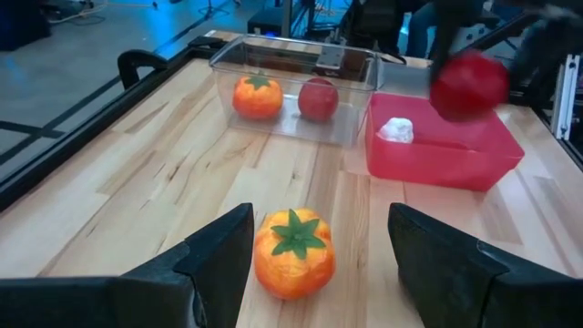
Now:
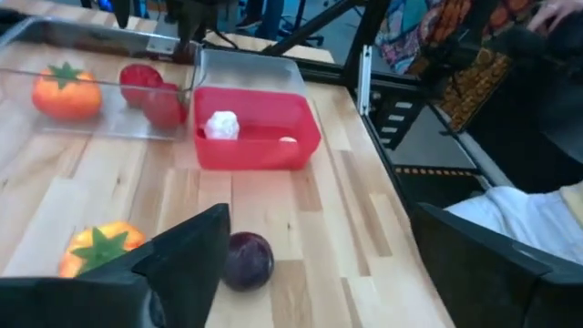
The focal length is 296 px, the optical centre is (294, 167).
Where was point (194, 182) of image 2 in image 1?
[364, 188]
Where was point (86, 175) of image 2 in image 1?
[266, 167]
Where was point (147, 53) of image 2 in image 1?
[316, 69]
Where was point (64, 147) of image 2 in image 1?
[249, 141]
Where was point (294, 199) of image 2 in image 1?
[482, 225]
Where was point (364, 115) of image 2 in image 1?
[563, 139]
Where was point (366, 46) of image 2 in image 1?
[571, 56]
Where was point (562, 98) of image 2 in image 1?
out of view
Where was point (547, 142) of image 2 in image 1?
out of view
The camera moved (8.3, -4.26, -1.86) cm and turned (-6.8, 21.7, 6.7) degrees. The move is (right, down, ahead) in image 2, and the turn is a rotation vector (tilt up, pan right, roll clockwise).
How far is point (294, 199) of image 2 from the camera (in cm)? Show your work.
In image 1: (482, 225)
Lens distortion: small
Corrected for the turn = (482, 225) rotated by (6.8, -21.7, -6.7) degrees = (352, 170)
Parallax in x = 352 - 294 = 58 px
Pixels from centre = 352 - 294 = 58 px
Depth = (focal length * move right - pixels from centre * move ahead) / parallax = (296 * 8.3 - 58 * (-1.86)) / 58 = (2456.8 - (-107.88)) / 58 = 2564.68 / 58 = 44.2 cm
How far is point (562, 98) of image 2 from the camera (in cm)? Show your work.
In image 1: out of view, so can't triangulate
Depth by eye ≈ 167.1 cm
